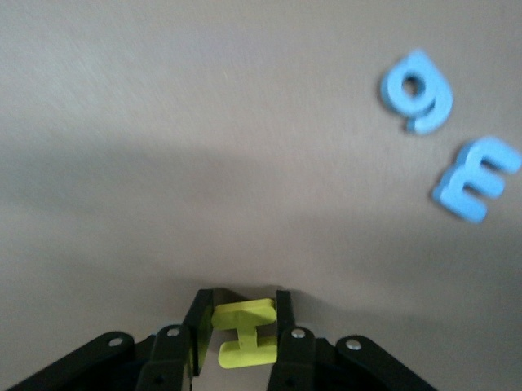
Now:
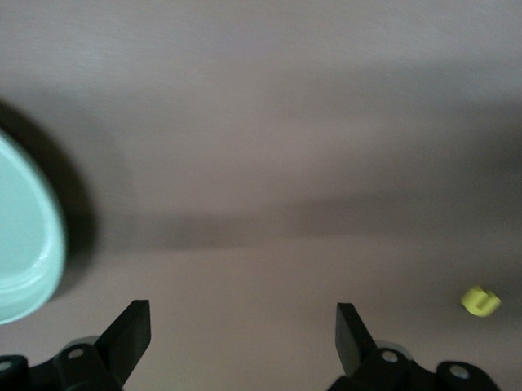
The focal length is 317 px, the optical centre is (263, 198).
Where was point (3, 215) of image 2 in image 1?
out of view
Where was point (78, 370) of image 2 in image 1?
on the gripper
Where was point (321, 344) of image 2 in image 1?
out of view
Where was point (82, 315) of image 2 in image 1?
out of view
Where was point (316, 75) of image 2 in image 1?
out of view
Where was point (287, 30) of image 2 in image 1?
out of view
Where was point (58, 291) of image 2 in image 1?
out of view
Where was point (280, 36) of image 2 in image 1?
out of view
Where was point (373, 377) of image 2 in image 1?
on the gripper
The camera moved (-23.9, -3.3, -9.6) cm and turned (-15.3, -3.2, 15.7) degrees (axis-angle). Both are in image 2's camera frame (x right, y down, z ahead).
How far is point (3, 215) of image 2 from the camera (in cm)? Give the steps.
In image 1: out of view, so can't triangulate
Estimated depth ≈ 25.2 cm
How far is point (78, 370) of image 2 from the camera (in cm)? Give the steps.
In image 1: it moves with the camera, so can't triangulate
Estimated depth ≈ 9.5 cm
